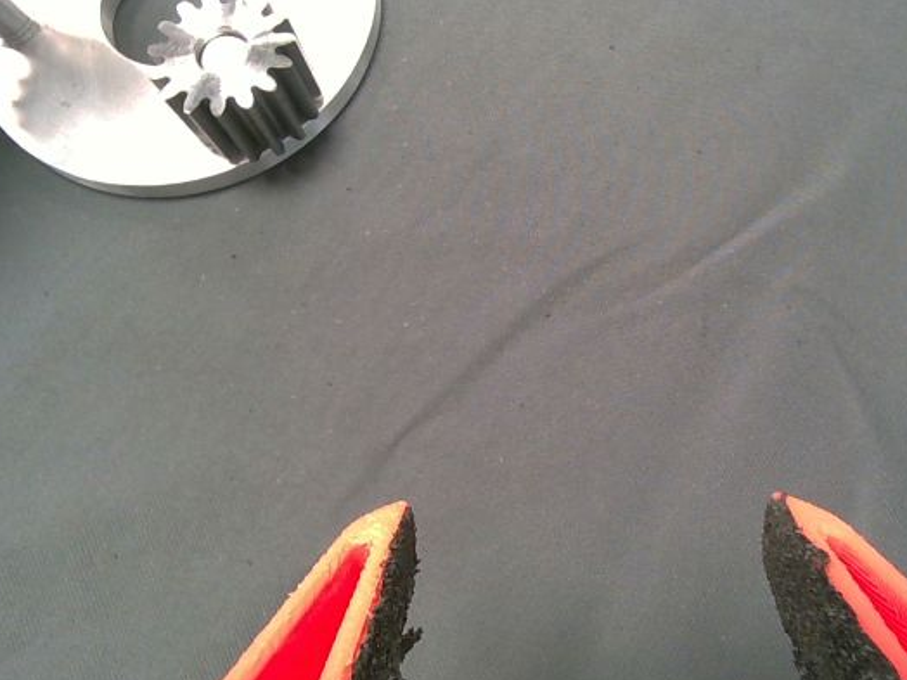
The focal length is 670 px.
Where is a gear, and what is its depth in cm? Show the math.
Location: (232, 71)
Opposite edges: (189, 122), (287, 25)
Apparent size = sqrt((287 - 189)**2 + (122 - 25)**2) = 138 px
True size ~ 3.9 cm
Depth = focal length * true size / apparent size = 670 * 3.9 / 138 = 18.9 cm
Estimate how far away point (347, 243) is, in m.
0.199
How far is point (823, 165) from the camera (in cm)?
20.4
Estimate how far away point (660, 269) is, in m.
0.196
